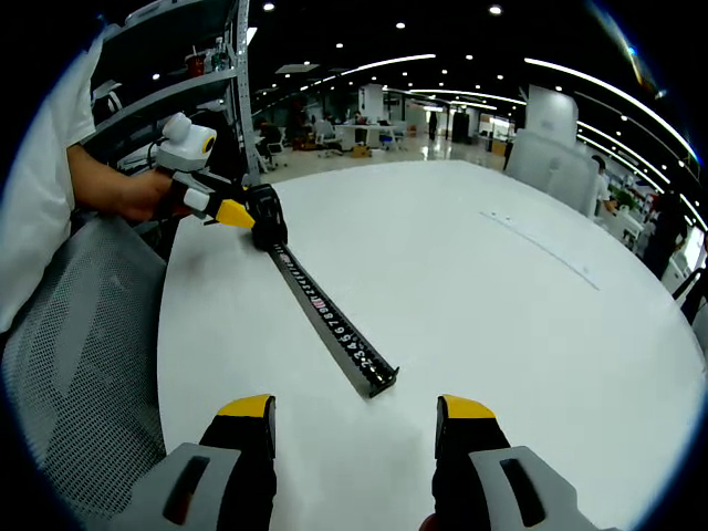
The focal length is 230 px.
Going straight from the hook at x=376, y=382 to point x=189, y=392 covers 160 mm.
From where the picture was taken, the hook at x=376, y=382 is about 157 mm away.
The range from the camera to point x=405, y=181 is 545 mm.
Taking depth into account, point x=461, y=177 and point x=436, y=312 are 555 mm apart.
Along the optical axis, point x=294, y=144 is offset behind point x=461, y=177 by 4074 mm.
Point x=389, y=332 appears at a camera distance of 200 mm.
Point x=294, y=144 lies at a distance from point x=405, y=181 of about 5301 mm.
In this photo, of point x=436, y=312 and point x=191, y=393, the more distant one is point x=436, y=312.
